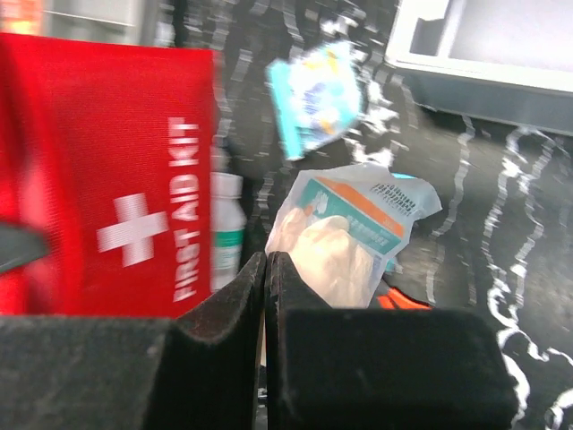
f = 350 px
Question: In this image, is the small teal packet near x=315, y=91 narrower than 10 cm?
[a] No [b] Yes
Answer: b

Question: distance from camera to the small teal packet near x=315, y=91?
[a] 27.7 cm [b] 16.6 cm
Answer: a

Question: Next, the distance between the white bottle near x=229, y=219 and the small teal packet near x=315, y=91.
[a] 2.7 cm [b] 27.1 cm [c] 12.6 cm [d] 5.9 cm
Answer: c

